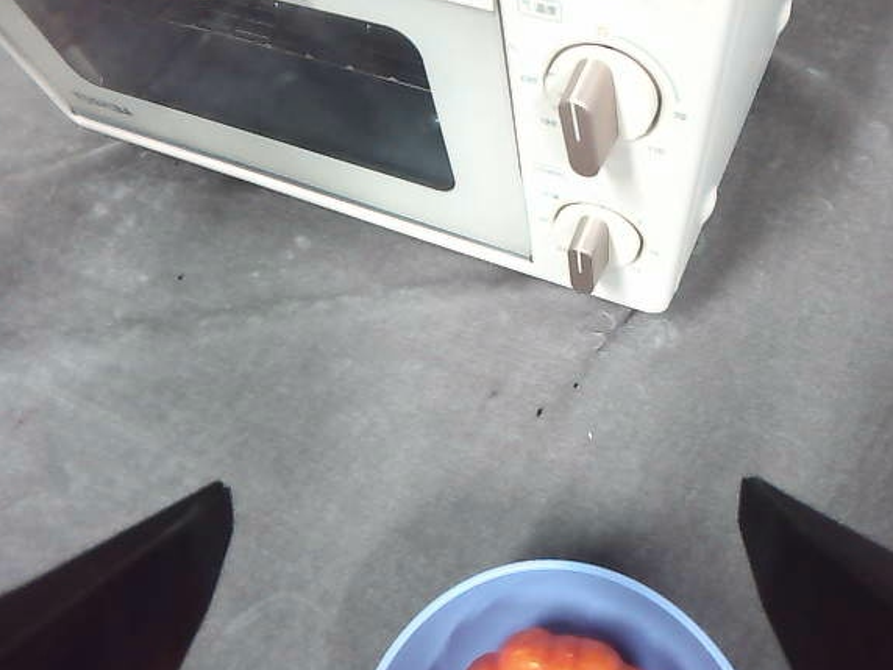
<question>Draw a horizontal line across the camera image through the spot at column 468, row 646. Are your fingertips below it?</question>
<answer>No.</answer>
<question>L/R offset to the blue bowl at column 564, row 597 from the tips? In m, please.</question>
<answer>About 0.029 m to the right.</answer>
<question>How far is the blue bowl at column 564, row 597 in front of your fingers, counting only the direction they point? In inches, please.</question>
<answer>Roughly 4.3 in.</answer>
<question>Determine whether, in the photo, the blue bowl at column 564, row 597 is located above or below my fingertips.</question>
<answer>The blue bowl at column 564, row 597 appears below the fingertips in the photo.</answer>
